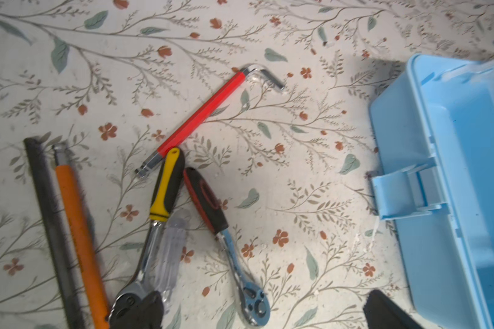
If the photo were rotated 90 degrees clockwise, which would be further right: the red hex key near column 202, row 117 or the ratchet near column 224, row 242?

the red hex key

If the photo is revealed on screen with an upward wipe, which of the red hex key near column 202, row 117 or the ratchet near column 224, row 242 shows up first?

the ratchet

